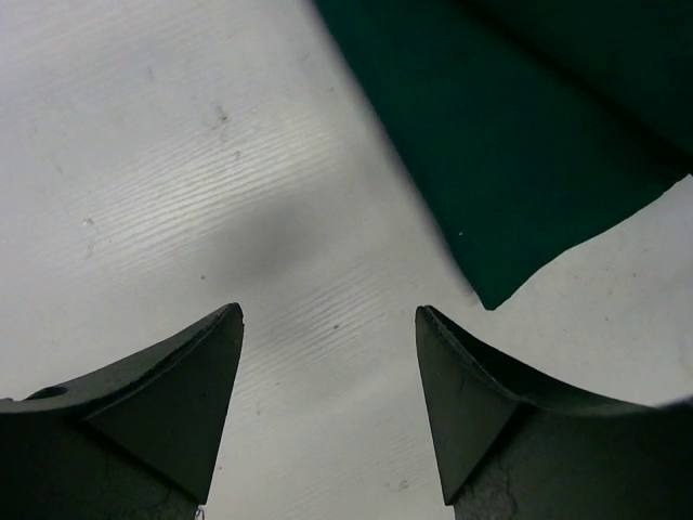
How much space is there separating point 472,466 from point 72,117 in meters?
0.256

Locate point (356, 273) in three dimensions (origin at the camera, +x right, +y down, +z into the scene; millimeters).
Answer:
(8, 6, 274)

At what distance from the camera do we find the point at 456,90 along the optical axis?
0.871 feet

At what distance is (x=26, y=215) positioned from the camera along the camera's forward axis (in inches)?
9.10

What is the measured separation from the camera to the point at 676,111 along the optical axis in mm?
277

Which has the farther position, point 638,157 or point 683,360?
point 683,360

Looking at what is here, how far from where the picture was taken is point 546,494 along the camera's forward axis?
0.060 metres

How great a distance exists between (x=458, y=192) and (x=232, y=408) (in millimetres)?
200

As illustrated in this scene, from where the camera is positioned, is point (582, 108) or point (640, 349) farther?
point (640, 349)

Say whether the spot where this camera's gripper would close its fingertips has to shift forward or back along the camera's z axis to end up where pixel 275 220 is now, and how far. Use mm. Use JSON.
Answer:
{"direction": "forward", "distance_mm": 110}

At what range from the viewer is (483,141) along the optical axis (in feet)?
0.902

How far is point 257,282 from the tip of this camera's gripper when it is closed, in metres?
0.123

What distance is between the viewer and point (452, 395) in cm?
10.2

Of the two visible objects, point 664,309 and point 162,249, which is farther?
point 664,309

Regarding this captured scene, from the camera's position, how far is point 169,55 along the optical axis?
0.769ft

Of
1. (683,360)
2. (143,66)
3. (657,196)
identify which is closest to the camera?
(143,66)

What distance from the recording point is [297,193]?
25.9 cm

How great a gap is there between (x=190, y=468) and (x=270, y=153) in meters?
0.191

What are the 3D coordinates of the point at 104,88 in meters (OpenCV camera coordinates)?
(-0.131, -0.096, 0.230)

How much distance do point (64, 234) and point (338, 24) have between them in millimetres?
198

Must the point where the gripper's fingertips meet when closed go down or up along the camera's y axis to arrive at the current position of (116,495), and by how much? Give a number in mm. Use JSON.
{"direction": "down", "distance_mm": 22}

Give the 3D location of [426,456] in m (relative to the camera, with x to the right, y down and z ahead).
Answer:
(0.059, 0.137, 0.304)

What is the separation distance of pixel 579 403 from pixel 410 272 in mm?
216

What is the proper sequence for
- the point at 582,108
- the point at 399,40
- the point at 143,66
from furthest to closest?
the point at 582,108
the point at 399,40
the point at 143,66

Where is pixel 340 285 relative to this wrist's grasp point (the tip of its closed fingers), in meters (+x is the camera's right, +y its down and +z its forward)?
(0.003, -0.004, 0.124)

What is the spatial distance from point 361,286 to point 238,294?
0.253ft

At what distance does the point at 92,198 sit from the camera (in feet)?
0.777
